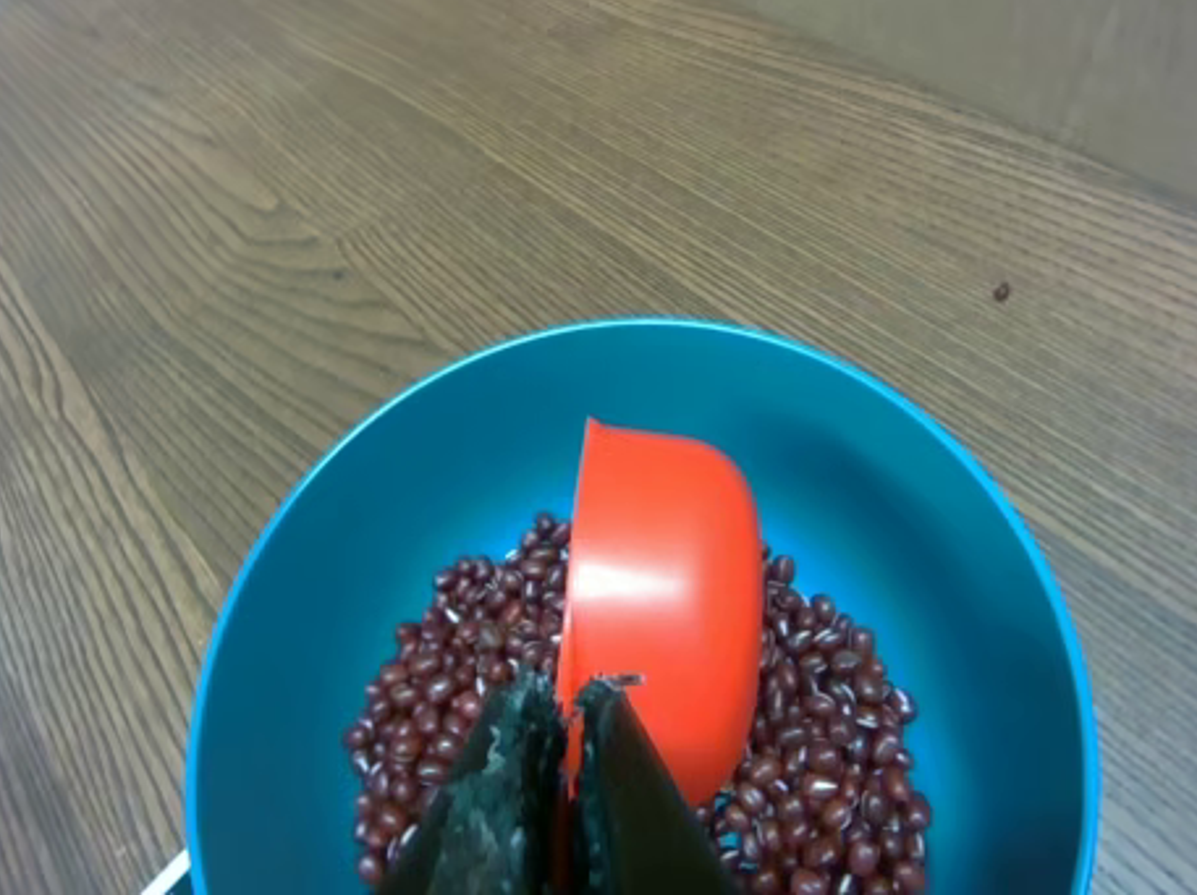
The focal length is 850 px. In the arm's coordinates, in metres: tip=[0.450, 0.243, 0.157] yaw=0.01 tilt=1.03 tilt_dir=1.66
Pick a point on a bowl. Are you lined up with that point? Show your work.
Bowl: at (883, 506)
Where the gripper would land if lowered vertically: (660, 887)
Offset right in the image ≈ 0.059 m
Offset up in the image ≈ 0.070 m
Image right, in the arm's axes = (cos(yaw), sin(yaw)) = (cos(0.01), sin(0.01)) = (1.000, 0.010)
Image up, in the arm's axes = (-sin(yaw), cos(yaw)) = (-0.010, 1.000)
Move = offset right · image right + offset up · image up = 0.059 · (1.000, 0.010) + 0.070 · (-0.010, 1.000) = (0.058, 0.071) m
Target = tip + move = (0.450, 0.243) + (0.058, 0.071) = (0.508, 0.314) m
Distance to move = √(0.058² + 0.071²) = 0.092 m
Lined up (within 0.02 m)? 0.092 ≥ 0.02, so no
